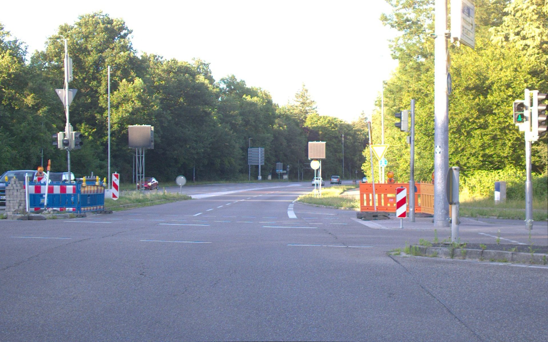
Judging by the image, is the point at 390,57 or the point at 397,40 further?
the point at 397,40

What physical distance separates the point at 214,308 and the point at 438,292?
2712mm

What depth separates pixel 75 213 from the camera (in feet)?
96.7

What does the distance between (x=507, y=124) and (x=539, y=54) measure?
24.5 feet

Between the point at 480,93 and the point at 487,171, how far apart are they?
483 cm

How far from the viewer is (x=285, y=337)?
8266 millimetres

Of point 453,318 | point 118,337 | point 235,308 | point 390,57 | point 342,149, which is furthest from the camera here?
point 390,57

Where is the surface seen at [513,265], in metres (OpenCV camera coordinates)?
(3.48, 1.40, 14.15)

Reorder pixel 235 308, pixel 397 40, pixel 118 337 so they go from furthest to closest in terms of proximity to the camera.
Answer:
1. pixel 397 40
2. pixel 235 308
3. pixel 118 337

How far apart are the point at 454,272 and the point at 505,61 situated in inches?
1691

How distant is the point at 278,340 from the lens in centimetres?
810

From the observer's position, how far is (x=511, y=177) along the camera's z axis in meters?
47.0

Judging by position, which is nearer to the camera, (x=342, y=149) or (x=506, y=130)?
(x=506, y=130)

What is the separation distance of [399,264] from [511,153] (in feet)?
125

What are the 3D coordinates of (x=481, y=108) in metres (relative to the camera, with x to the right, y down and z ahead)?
(11.00, -3.07, 51.45)

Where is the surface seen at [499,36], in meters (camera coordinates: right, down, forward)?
(13.25, -7.56, 56.88)

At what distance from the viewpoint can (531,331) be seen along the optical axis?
8.57 metres

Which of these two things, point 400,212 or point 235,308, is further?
point 400,212

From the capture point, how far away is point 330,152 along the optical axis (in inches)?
2512

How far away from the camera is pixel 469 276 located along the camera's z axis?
1256cm

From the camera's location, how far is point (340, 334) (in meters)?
8.38

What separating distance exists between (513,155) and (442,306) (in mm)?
41743

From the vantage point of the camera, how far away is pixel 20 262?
14.3 metres
